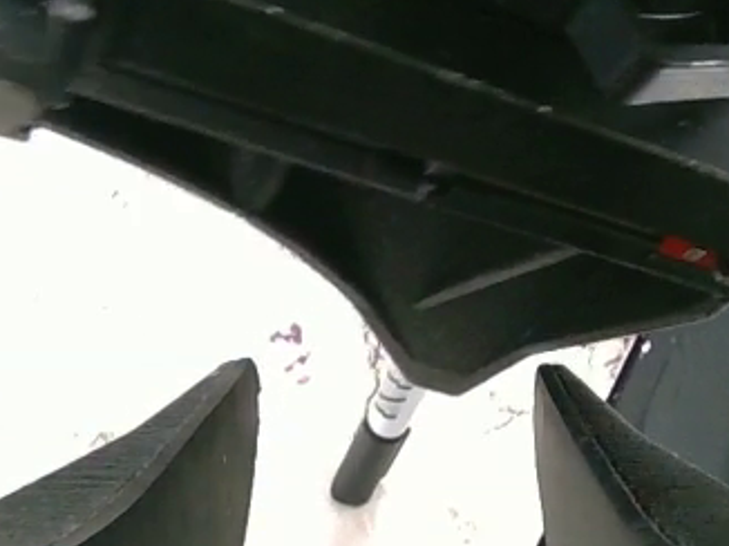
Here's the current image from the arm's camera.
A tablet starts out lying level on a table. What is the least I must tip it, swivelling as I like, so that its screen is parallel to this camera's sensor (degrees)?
28
